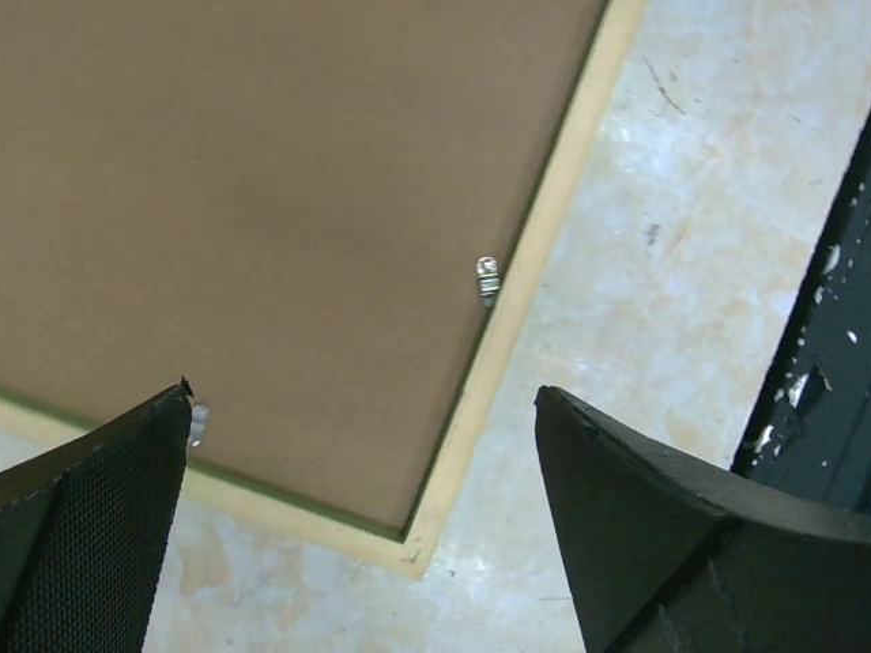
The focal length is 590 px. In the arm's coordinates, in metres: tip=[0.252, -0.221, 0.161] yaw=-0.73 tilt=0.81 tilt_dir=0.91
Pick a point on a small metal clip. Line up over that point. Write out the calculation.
Small metal clip: at (487, 265)
Spot straight below the gripper: (383, 350)
Offset right in the picture: about 0.048 m
Offset up in the picture: about 0.041 m
Picture right, in the arm's axes = (cos(yaw), sin(yaw)) = (cos(-0.73), sin(-0.73)) = (0.745, -0.667)
Picture up, in the arm's axes = (-sin(yaw), cos(yaw)) = (0.667, 0.745)
Move = offset right * picture right + offset up * picture up = 0.048 * (0.745, -0.667) + 0.041 * (0.667, 0.745) = (0.063, -0.001) m
New position = tip + move = (0.252, -0.221) + (0.063, -0.001) = (0.315, -0.222) m
Length of the move = sqrt(0.063^2 + (-0.001)^2) = 0.063 m
Lined up before moving (within 0.02 m)? 0.063 >= 0.02, so no
